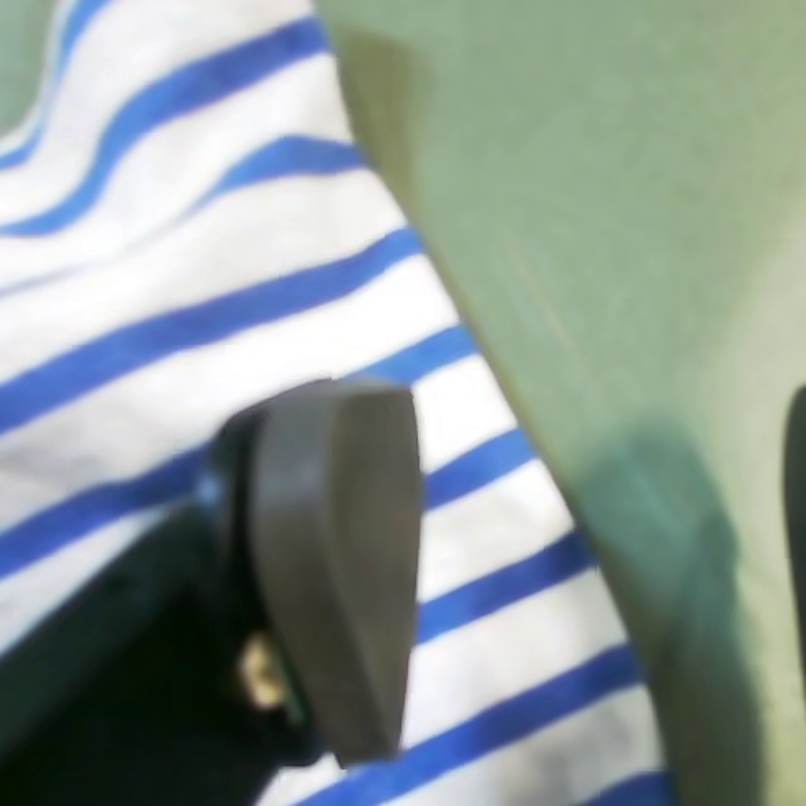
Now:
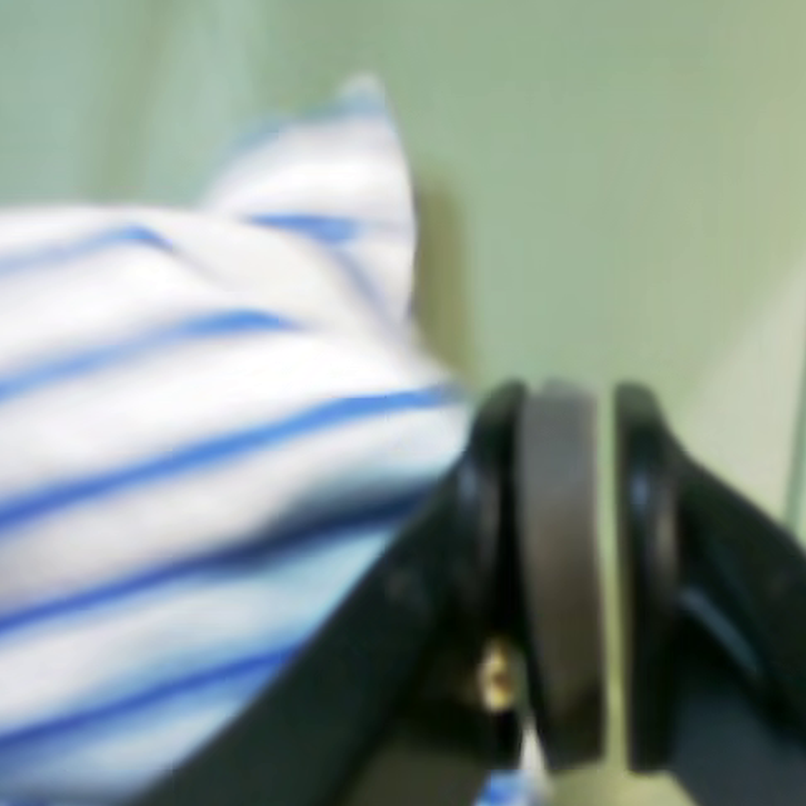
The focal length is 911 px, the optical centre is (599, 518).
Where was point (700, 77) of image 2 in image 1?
out of view
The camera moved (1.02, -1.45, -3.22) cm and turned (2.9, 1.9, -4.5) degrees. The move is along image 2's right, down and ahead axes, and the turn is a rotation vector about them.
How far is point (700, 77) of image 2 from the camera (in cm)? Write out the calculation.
Match in image 1: out of view, so can't triangulate
Estimated depth: about 18.8 cm
